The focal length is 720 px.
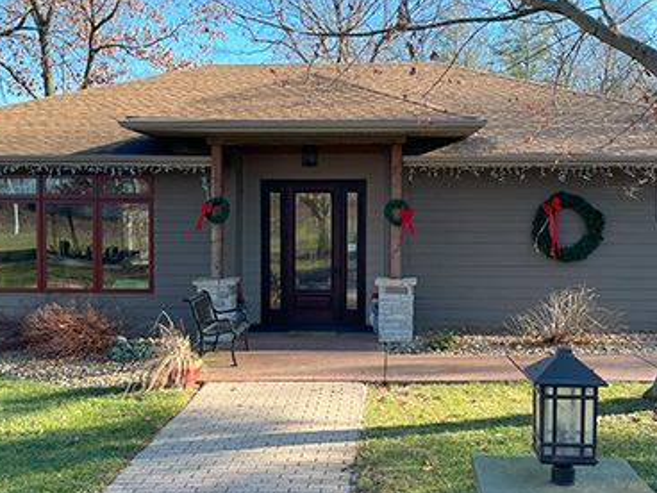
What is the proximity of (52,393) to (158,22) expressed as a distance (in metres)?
17.2

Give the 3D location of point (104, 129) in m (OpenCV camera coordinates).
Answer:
(-3.60, -1.88, 11.59)

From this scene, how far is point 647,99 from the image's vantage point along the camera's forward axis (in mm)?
6783

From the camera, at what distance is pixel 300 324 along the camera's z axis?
37.5ft

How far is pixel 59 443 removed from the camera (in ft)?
19.6

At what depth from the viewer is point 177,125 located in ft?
30.2

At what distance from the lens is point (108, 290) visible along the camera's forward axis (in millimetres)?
11255

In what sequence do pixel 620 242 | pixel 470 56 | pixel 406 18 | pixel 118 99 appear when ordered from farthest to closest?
pixel 470 56 > pixel 118 99 > pixel 620 242 > pixel 406 18

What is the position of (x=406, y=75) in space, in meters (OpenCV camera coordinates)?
(1.47, -3.22, 13.58)

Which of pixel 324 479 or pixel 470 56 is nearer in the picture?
pixel 324 479

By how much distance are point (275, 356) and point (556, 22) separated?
16.9ft

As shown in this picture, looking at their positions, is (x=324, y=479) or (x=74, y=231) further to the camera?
(x=74, y=231)

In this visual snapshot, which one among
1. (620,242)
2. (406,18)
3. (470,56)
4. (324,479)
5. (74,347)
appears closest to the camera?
(324,479)

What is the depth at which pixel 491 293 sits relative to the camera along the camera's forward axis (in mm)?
11250

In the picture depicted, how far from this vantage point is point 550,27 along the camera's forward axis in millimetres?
8109

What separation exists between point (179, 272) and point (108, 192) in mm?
1652

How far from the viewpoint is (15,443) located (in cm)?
596

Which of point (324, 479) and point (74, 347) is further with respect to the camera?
point (74, 347)

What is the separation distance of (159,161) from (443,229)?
14.5 ft

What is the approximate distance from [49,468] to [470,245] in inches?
294

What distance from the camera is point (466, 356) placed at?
919 cm

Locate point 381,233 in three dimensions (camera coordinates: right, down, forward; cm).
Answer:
(83, -21, 1133)

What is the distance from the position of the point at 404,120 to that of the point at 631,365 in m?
3.99
